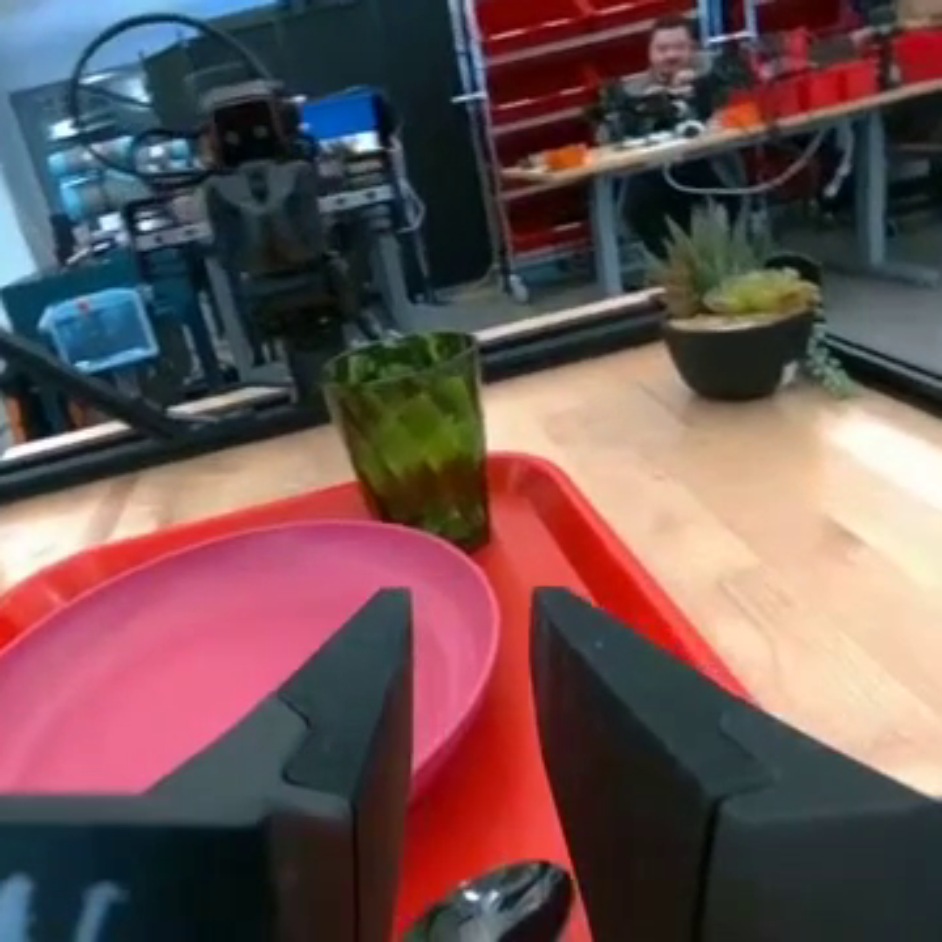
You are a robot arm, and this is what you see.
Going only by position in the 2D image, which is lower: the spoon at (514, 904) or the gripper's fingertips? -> In the 2D image, the spoon at (514, 904) appears lower than the gripper's fingertips.
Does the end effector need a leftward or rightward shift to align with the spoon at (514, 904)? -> Right, as far as I can tell.
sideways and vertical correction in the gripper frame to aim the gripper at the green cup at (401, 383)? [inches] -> Shift 0.1 in left and 2.0 in down.
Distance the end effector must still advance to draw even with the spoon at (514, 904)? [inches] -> Around 3.4 in forward.
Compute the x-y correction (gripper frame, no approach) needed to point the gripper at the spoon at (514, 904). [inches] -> The gripper should go 1.0 in right and 5.6 in down.
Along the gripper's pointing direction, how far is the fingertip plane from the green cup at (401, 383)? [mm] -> Looks like 324 mm.
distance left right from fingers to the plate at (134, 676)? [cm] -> Around 13.4 cm left.
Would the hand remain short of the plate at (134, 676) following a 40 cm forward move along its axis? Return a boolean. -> false
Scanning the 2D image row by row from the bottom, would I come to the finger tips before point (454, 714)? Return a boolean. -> False.
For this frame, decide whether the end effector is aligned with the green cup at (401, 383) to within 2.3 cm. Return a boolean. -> false
